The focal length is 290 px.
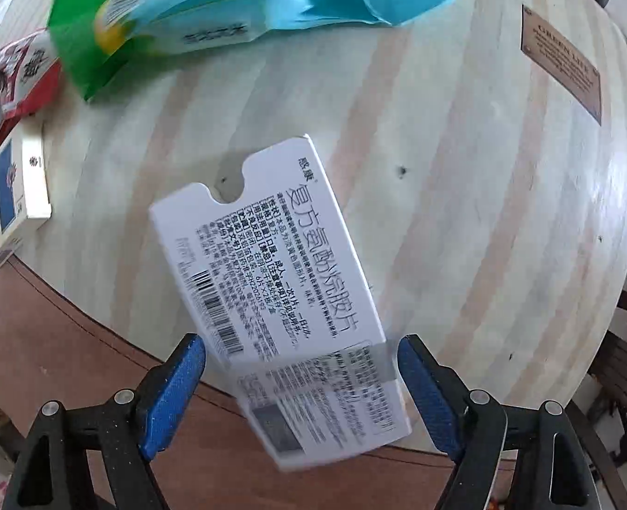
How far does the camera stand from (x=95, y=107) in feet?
0.339

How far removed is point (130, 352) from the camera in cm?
12.3

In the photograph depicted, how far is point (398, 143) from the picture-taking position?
101 mm

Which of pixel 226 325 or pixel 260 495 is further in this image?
pixel 260 495

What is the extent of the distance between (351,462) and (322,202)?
136 mm

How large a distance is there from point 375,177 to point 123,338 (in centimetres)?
14.4

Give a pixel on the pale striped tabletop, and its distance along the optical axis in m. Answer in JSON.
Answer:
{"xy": [466, 168], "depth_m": 0.100}

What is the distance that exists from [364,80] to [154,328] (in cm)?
14.4

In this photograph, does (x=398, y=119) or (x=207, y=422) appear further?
(x=207, y=422)

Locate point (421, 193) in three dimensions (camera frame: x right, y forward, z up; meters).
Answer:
(0.041, 0.103, 0.024)

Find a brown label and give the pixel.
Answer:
[561,62]

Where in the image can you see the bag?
[192,6]

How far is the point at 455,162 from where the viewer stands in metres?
0.100

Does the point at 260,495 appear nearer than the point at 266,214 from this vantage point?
No

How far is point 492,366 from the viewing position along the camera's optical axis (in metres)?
0.114

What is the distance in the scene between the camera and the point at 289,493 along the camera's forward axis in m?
0.135

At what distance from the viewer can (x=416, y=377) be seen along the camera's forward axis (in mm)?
86

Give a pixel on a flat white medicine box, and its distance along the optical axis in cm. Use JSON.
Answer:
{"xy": [273, 280], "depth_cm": 9.3}

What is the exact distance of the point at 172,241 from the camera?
9.2 centimetres

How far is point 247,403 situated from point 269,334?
0.035 metres

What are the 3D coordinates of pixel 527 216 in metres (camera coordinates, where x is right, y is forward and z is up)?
(0.096, 0.101, 0.017)
